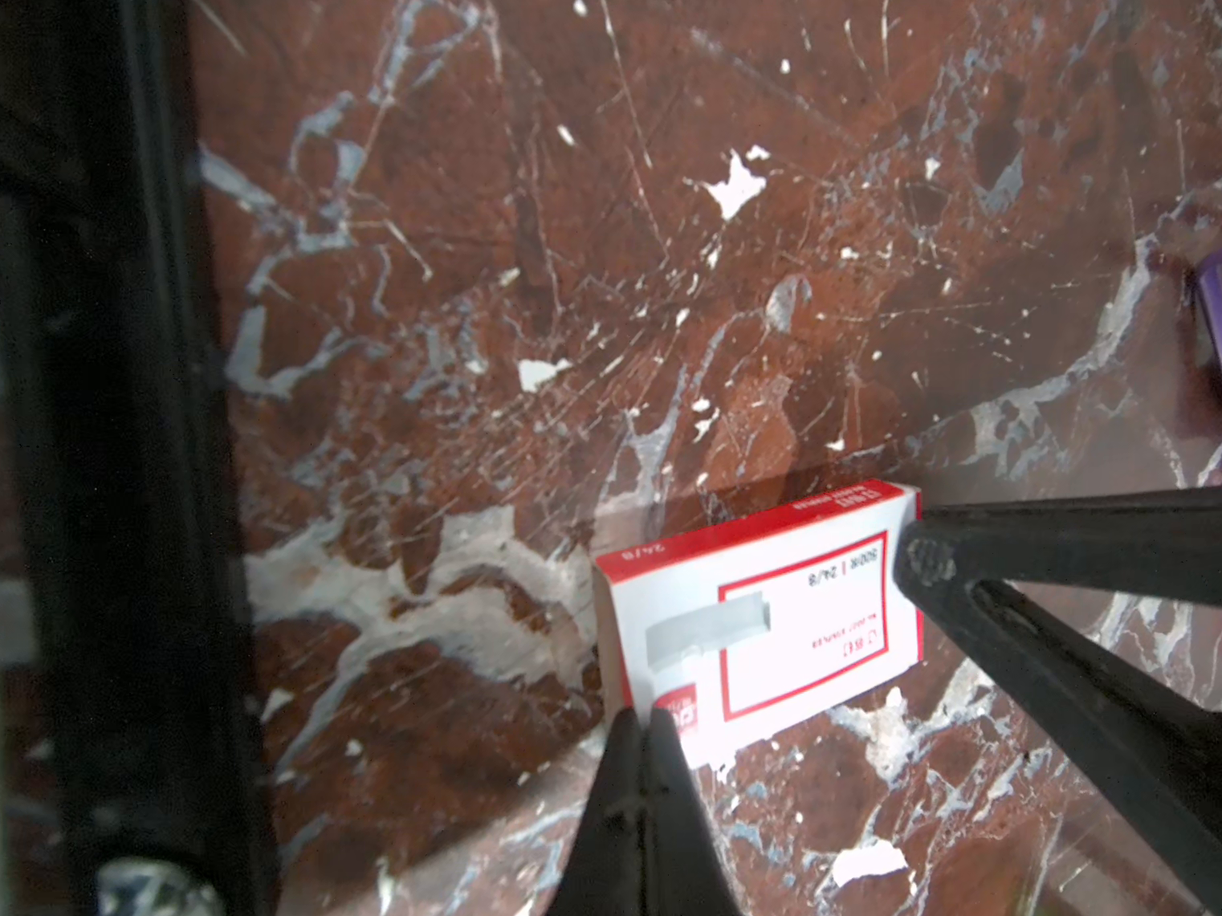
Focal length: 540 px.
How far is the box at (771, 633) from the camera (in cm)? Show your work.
True size ≈ 4.2 cm
Opposite edges: (740, 520), (796, 721)
Size in the image = √((796 − 740)² + (721 − 520)²) = 209 px
Depth = focal length × true size / size in the image = 540 × 4.2 / 209 = 10.9 cm
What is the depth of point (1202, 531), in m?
0.083
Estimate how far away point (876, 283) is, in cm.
11.9
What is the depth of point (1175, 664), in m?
0.196
